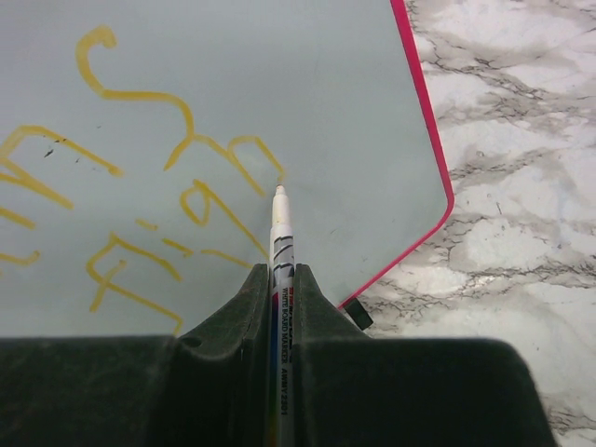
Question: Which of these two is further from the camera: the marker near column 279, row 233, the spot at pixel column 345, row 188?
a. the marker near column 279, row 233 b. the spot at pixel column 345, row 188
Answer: b. the spot at pixel column 345, row 188

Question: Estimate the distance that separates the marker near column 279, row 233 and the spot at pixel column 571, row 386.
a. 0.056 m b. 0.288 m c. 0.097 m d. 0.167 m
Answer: b. 0.288 m

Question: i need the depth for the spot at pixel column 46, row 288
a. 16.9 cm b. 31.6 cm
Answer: a. 16.9 cm

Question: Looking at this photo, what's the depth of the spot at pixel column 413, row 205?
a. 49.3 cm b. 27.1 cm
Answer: b. 27.1 cm

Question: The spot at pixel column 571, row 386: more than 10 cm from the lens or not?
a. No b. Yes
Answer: b. Yes

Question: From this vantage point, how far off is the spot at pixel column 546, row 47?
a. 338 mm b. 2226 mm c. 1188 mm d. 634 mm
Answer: a. 338 mm

